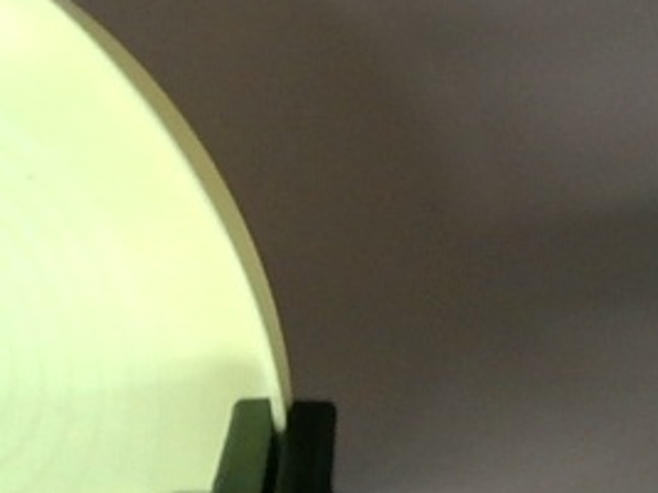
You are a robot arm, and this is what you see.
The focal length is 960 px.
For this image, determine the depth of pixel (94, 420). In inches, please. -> 7.9 inches
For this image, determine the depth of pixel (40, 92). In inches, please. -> 6.9 inches
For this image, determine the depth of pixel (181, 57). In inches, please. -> 10.8 inches
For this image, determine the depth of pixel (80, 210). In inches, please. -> 7.2 inches
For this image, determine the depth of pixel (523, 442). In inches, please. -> 11.6 inches
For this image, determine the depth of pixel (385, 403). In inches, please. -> 11.8 inches
